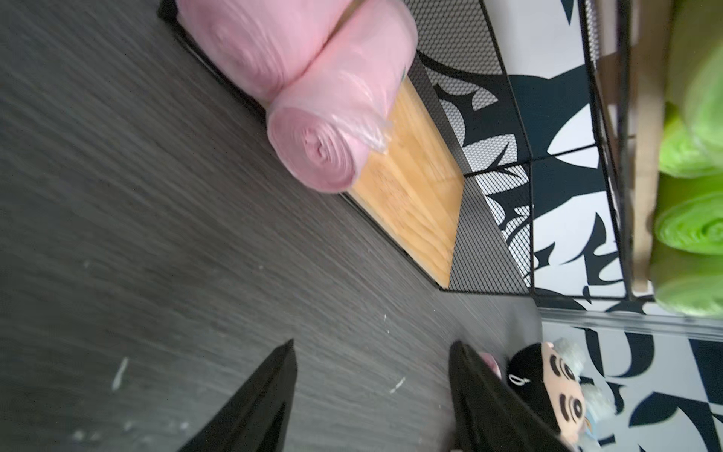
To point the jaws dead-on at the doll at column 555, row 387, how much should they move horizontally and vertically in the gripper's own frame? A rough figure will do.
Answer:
28 centimetres to the right; 30 centimetres down
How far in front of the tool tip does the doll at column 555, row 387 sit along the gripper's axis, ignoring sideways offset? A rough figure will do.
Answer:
17 centimetres
